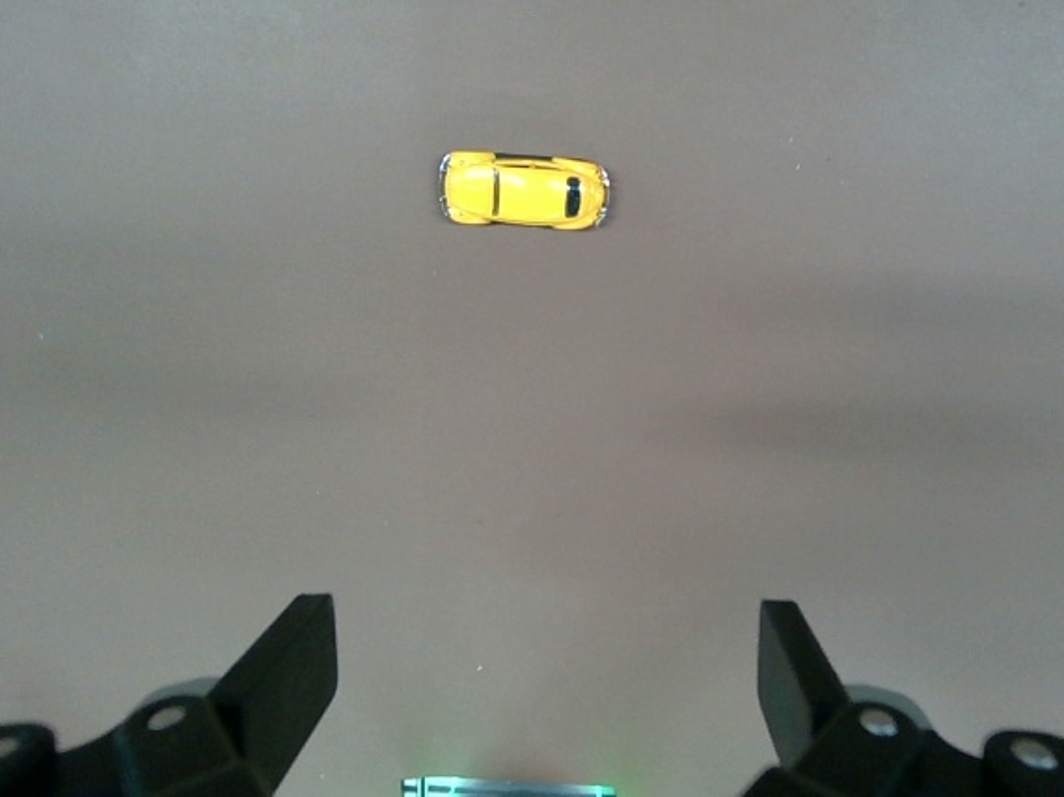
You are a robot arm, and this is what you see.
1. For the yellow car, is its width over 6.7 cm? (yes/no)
no
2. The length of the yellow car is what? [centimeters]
End to end, the yellow car spans about 11.0 cm.
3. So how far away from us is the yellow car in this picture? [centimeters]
The camera is separated from the yellow car by 46.2 cm.
